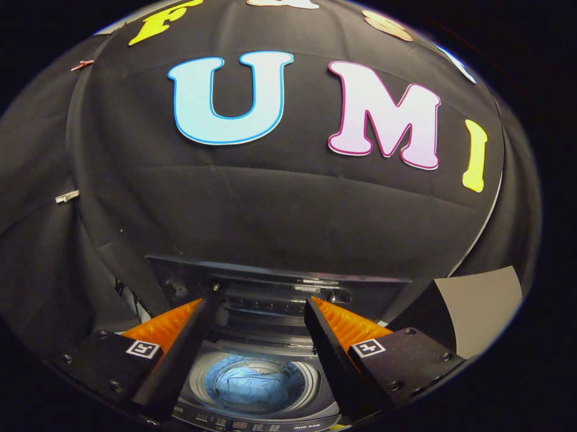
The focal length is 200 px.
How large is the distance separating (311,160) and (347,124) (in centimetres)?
14.3

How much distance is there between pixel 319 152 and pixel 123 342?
0.496 meters

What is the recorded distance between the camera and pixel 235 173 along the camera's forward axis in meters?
0.469

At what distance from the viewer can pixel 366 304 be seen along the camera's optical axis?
232 millimetres

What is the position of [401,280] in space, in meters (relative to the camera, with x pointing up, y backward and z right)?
(-0.093, -0.215, 0.153)

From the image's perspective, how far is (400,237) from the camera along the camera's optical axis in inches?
22.17

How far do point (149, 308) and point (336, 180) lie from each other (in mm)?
1198

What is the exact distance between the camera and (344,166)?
0.467m

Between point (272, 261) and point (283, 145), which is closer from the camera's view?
point (283, 145)

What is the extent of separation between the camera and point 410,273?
25.64 inches

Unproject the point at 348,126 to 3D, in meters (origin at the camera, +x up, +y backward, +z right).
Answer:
(0.248, -0.417, 0.154)

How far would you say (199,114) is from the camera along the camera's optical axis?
0.385 metres

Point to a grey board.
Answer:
[477,306]

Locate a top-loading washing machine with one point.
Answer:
(255,414)

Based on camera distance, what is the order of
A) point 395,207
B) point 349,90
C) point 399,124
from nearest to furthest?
point 349,90, point 399,124, point 395,207

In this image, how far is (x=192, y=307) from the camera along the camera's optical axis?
4.63 inches

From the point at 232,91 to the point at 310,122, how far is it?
0.205 m

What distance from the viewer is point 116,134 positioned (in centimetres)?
37.7

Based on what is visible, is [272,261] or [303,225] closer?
[303,225]
